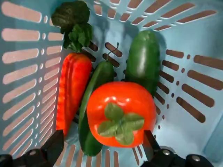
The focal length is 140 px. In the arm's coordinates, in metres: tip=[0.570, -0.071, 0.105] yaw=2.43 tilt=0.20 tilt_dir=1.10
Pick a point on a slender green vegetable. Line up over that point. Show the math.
Slender green vegetable: pixel (91, 139)
Going straight down, the gripper lands at: (104, 127)
Error right in the image: about -0.020 m
Error up in the image: about -0.042 m
Image right, in the arm's axes = (cos(yaw), sin(yaw)) = (cos(2.43), sin(2.43)) = (-0.757, 0.653)
Image up, in the arm's axes = (-sin(yaw), cos(yaw)) = (-0.653, -0.757)
Move = error right * image right + error up * image up = -0.020 * (-0.757, 0.653) + (-0.042) * (-0.653, -0.757) = (0.043, 0.019) m
Target = tip + move = (0.570, -0.071) + (0.043, 0.019) = (0.613, -0.052) m
Length of the move = sqrt(0.043^2 + 0.019^2) = 0.047 m
Lined up already (within 0.02 m)? 0.047 >= 0.02, so no
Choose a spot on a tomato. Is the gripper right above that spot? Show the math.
Tomato: pixel (141, 101)
Going straight down, the gripper lands at: (104, 127)
Error right in the image: about 0.044 m
Error up in the image: about 0.032 m
Image right, in the arm's axes = (cos(yaw), sin(yaw)) = (cos(2.43), sin(2.43)) = (-0.757, 0.653)
Image up, in the arm's axes = (-sin(yaw), cos(yaw)) = (-0.653, -0.757)
Move = error right * image right + error up * image up = 0.044 * (-0.757, 0.653) + 0.032 * (-0.653, -0.757) = (-0.054, 0.005) m
Target = tip + move = (0.570, -0.071) + (-0.054, 0.005) = (0.516, -0.066) m
Length of the move = sqrt((-0.054)^2 + 0.005^2) = 0.054 m
Lined up (within 0.02 m)? 0.054 >= 0.02, so no
